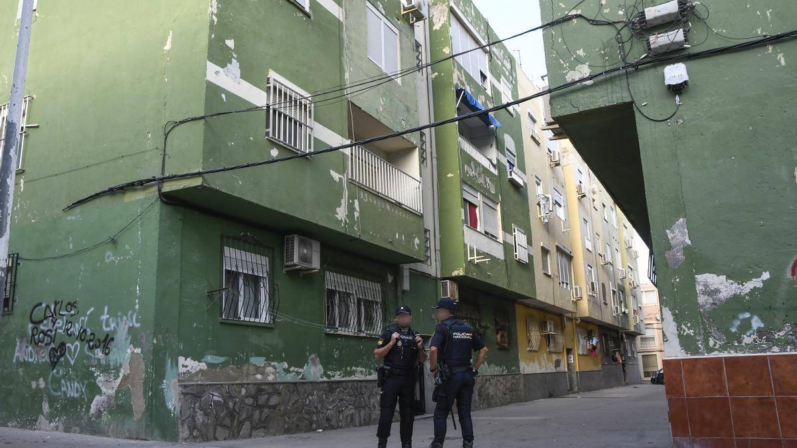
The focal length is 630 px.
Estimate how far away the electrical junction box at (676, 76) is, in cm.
750.8
